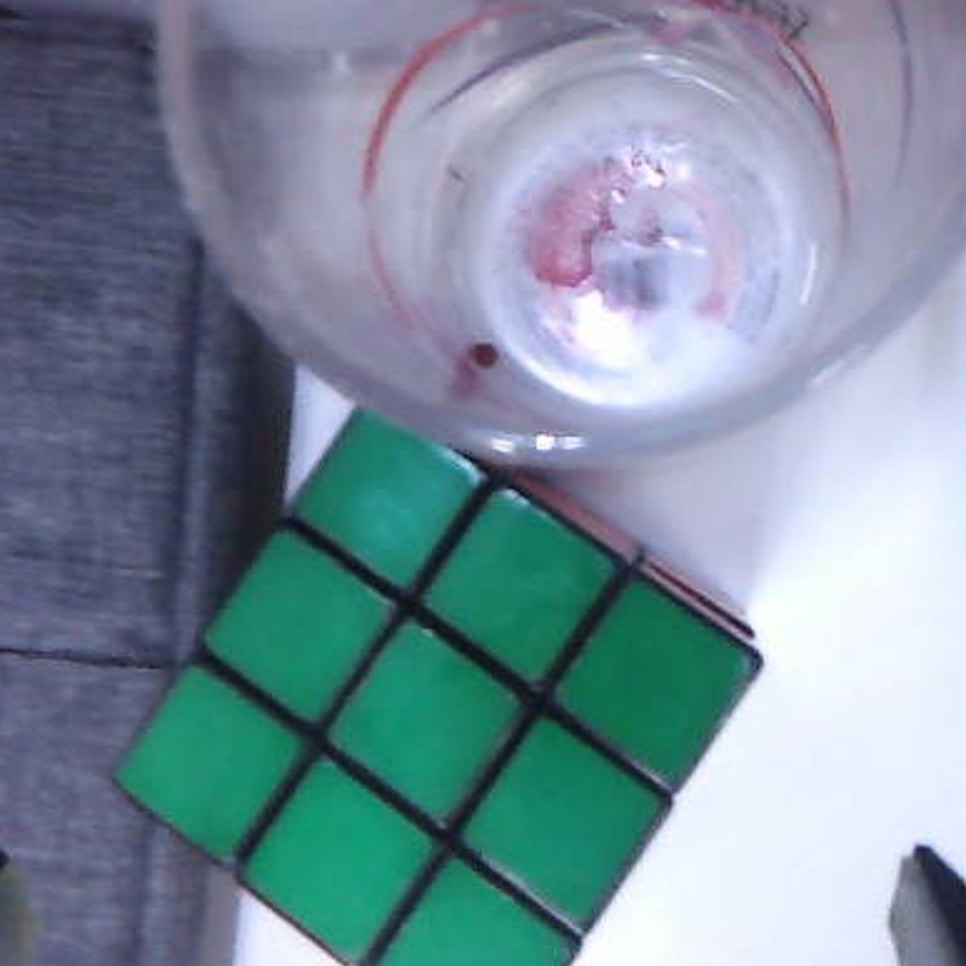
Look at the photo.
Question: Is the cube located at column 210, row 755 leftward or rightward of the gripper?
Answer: Left for the cube located at column 210, row 755.

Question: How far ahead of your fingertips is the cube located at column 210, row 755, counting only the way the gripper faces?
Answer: 5.4 centimeters ahead.

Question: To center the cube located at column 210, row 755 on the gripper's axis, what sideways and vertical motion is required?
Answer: It's 4.4 centimeters left and 4.6 centimeters down in the gripper's frame.

